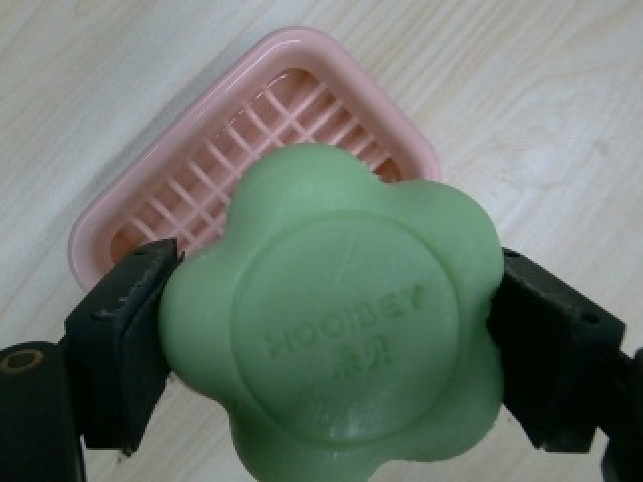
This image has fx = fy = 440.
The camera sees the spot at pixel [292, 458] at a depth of 3.0 in.
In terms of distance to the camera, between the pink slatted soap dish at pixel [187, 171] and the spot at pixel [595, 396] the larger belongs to the pink slatted soap dish at pixel [187, 171].
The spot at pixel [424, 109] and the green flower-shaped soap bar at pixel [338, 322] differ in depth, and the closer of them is the green flower-shaped soap bar at pixel [338, 322].
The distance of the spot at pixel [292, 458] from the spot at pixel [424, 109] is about 6.2 in.
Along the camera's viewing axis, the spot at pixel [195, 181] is 6.3 in out.
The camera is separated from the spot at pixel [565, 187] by 8.1 in.
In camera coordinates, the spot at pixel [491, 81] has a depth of 7.7 in.
